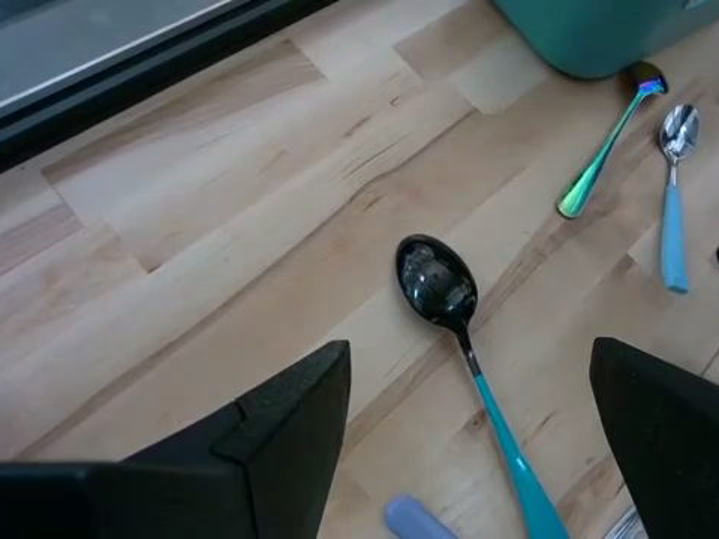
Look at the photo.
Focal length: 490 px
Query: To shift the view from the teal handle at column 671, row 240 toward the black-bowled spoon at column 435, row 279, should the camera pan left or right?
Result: left
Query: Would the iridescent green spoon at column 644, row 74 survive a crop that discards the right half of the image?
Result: no
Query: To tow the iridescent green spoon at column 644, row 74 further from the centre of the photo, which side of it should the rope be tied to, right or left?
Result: right
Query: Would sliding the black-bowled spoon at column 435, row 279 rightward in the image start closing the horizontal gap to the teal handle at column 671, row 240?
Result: yes
